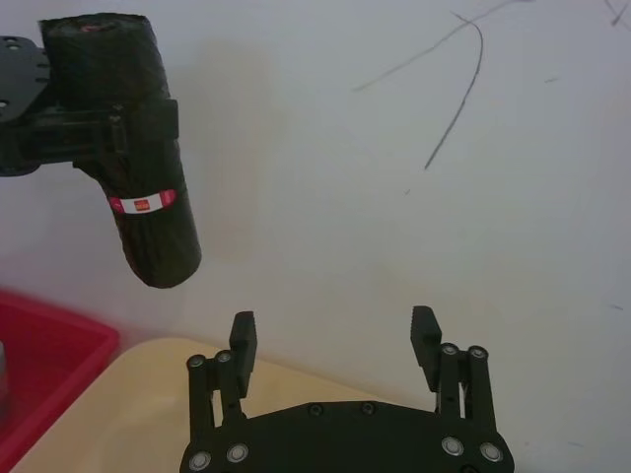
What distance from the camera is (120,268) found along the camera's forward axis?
379 mm

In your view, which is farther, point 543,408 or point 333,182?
point 543,408

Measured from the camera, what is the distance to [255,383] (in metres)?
0.373

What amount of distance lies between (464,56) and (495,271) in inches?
7.03

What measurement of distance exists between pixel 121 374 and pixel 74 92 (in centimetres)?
27.8

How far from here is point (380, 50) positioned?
0.843 feet

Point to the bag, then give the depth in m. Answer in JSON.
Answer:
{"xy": [149, 197], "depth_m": 0.198}

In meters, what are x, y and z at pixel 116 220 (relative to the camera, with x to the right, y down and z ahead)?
(-0.109, -0.009, 0.210)

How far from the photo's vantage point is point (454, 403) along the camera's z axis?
0.418 feet

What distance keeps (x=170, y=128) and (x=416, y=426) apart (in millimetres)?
161

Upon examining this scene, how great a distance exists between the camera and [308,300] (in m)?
0.362

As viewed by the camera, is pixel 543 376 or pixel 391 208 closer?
pixel 391 208

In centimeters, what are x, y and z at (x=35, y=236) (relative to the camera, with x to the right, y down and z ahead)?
(-27.7, -0.1, 37.8)

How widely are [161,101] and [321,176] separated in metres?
0.156

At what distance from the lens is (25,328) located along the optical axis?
385mm

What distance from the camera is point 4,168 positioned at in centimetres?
14.9

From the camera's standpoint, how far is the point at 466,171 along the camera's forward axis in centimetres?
29.2

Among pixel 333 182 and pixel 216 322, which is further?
pixel 216 322
